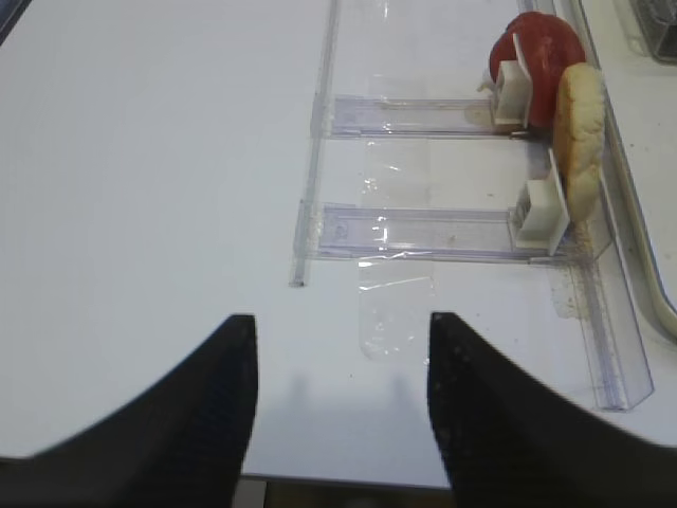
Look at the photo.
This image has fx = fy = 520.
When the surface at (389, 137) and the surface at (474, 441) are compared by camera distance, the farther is the surface at (389, 137).
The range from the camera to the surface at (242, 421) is 105 mm.
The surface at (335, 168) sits 357 mm from the camera.
